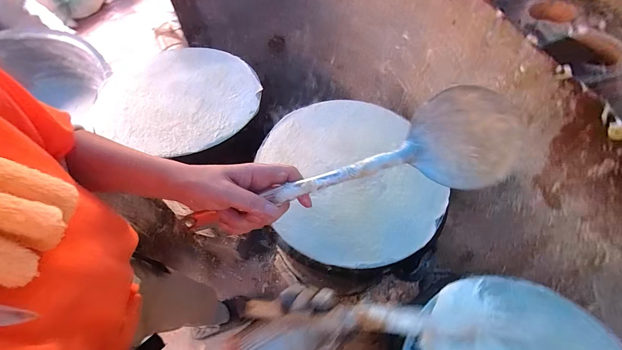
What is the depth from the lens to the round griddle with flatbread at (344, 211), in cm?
52.1
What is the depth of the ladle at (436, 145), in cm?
26.9
